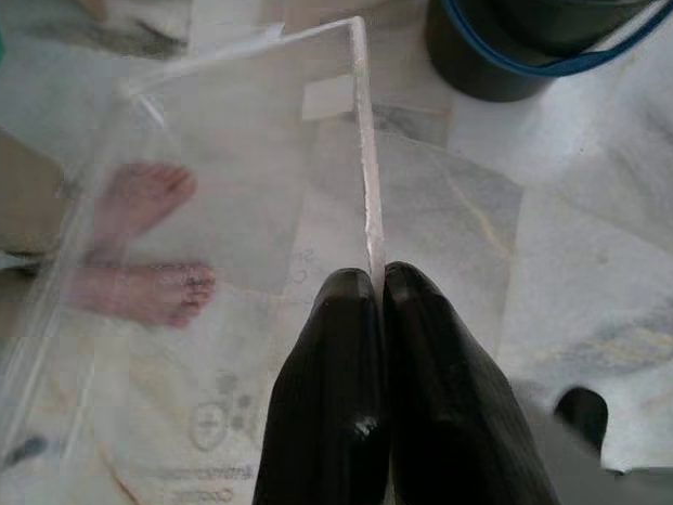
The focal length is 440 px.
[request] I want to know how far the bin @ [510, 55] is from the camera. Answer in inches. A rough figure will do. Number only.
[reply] 21
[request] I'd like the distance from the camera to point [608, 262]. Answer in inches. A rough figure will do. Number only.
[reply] 25
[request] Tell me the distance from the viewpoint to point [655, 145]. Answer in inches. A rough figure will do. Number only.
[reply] 26
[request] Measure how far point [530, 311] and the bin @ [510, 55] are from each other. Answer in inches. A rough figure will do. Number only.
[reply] 14
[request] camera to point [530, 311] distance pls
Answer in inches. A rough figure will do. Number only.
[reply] 25
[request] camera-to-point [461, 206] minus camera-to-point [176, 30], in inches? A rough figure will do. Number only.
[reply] -5
